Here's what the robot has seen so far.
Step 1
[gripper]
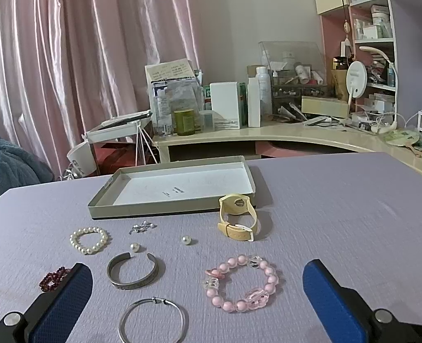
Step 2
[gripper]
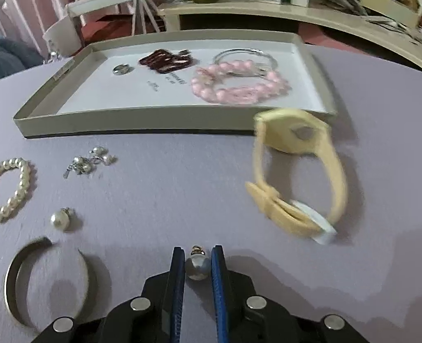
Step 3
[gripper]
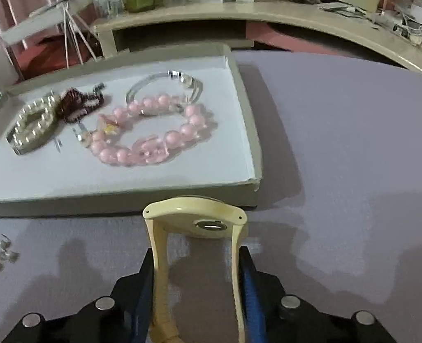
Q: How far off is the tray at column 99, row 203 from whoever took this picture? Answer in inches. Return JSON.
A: {"answer_in": 5.4}
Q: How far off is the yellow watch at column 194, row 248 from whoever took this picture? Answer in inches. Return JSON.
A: {"answer_in": 5.3}
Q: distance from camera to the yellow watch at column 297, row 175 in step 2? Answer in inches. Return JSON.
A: {"answer_in": 6.6}
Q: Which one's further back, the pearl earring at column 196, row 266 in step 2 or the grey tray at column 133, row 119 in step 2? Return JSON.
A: {"answer": "grey tray"}
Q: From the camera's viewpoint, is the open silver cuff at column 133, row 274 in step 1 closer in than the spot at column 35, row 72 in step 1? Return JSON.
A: {"answer": true}
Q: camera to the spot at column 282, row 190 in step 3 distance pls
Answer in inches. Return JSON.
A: {"answer_in": 6.3}
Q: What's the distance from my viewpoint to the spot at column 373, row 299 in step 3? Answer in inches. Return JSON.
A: {"answer_in": 4.2}
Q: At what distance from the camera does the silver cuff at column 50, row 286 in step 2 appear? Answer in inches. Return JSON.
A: {"answer_in": 4.7}
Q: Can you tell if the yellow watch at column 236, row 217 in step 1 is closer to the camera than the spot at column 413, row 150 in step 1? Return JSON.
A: {"answer": true}
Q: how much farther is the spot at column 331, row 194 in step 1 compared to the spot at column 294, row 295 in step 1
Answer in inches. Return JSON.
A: {"answer_in": 7.6}
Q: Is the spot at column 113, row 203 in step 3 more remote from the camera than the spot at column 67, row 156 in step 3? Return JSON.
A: {"answer": false}
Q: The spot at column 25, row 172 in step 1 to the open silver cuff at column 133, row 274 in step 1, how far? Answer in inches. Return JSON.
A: {"answer_in": 44.3}
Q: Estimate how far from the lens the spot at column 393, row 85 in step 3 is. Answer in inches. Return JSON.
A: {"answer_in": 10.2}
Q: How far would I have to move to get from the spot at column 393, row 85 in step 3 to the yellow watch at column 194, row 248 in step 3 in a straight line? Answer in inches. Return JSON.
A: {"answer_in": 12.8}
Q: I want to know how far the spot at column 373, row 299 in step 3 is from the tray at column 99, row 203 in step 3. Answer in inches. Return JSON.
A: {"answer_in": 6.6}
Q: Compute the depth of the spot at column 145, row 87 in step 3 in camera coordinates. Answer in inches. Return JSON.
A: {"answer_in": 9.7}
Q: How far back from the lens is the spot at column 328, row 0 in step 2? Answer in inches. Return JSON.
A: {"answer_in": 26.0}
